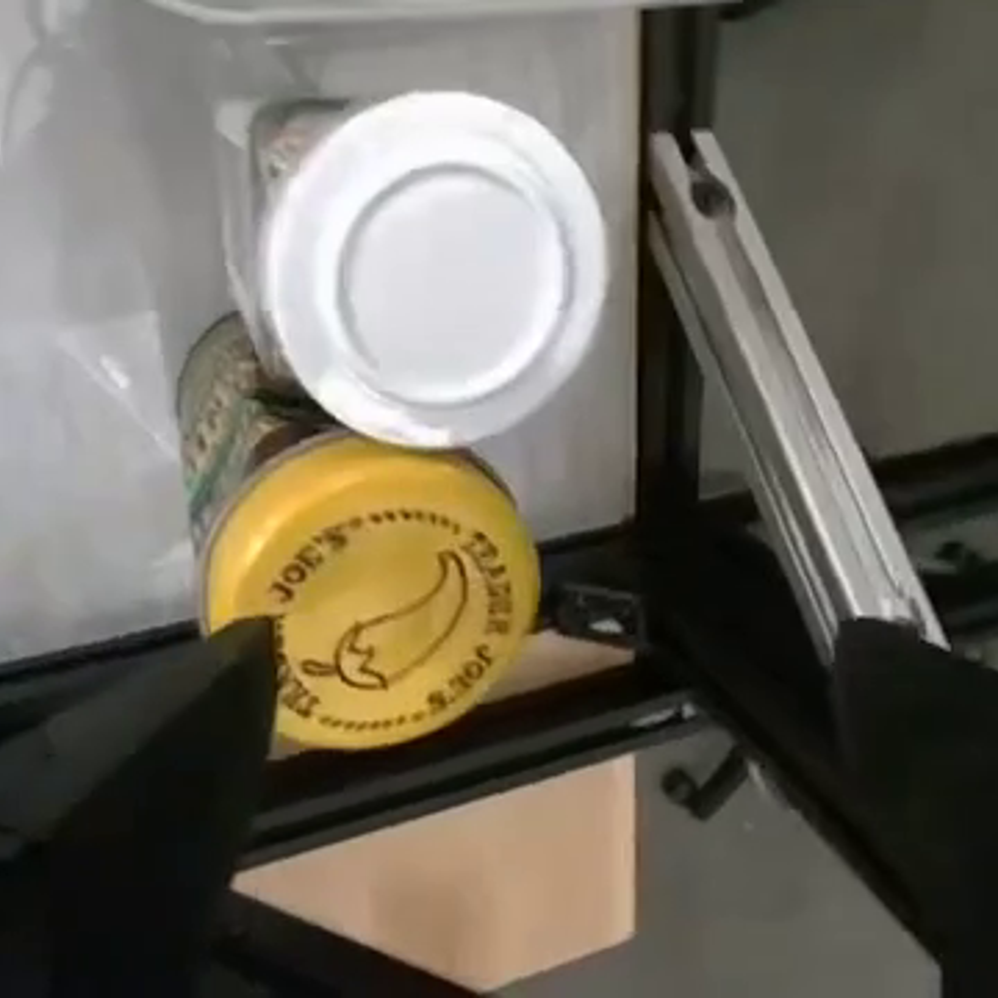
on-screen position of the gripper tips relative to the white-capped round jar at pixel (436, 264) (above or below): below
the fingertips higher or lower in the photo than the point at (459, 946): higher
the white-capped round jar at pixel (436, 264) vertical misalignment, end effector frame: up 0.045 m
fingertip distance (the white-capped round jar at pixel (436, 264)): 0.057 m
